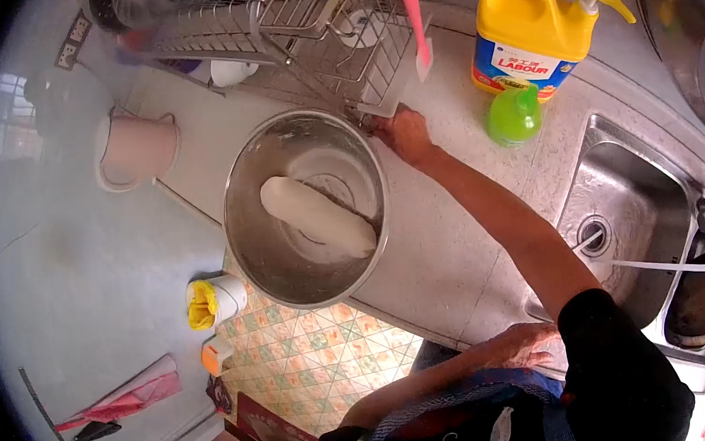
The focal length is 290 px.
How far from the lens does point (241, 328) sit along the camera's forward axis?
1.697 metres

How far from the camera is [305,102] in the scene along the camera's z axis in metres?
0.488

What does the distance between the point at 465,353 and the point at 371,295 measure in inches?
8.10

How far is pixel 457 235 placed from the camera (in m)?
0.454

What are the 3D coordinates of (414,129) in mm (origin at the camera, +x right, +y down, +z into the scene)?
(88, -135, 401)

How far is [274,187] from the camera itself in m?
0.516

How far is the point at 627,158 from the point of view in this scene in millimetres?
452

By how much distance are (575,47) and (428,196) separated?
0.326 meters

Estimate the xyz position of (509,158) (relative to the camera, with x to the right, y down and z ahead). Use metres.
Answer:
(0.257, -0.104, 0.415)

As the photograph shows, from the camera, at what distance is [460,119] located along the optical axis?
440 millimetres

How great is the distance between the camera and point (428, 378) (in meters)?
0.343

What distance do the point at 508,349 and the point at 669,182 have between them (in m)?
0.663

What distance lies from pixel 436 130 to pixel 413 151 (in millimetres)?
95

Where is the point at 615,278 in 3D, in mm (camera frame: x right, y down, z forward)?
(665, 162, 497)

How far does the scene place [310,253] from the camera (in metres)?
0.552

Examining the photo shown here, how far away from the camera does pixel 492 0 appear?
8.49 inches
